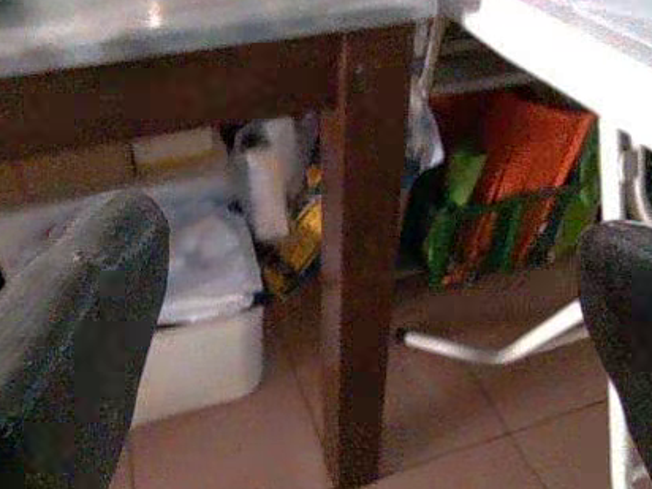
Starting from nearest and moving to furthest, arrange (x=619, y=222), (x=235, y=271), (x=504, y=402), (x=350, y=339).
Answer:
(x=619, y=222) → (x=350, y=339) → (x=235, y=271) → (x=504, y=402)

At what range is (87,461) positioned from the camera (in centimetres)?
7.4

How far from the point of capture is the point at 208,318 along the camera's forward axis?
36.89 inches

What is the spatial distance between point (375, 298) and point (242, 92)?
289mm

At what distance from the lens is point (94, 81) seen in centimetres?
45.2

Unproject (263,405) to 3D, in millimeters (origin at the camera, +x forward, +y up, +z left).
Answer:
(1082, -267, 103)

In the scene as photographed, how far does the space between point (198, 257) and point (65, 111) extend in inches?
19.64

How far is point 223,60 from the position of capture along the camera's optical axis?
1.541ft

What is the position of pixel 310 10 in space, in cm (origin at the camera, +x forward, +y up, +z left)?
(45.0, 16.9, 1.1)

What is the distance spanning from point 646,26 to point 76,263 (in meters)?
0.453

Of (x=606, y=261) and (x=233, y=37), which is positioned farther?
(x=233, y=37)

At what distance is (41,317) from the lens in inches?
2.65

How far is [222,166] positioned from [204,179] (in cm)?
3.4

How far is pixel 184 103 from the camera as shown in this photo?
0.485m

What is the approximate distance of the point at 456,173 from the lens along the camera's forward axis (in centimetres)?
104.0

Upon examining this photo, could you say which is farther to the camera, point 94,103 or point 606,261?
point 94,103

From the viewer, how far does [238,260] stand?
93.8cm

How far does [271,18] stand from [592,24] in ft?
0.728

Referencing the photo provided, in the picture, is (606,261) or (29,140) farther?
(29,140)

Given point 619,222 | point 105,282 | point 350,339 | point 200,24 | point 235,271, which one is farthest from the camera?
point 235,271

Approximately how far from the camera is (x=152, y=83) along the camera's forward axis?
46.4cm

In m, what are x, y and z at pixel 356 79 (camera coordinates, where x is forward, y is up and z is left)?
(0.507, 0.132, -0.025)

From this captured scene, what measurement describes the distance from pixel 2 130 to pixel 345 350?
42.9 cm
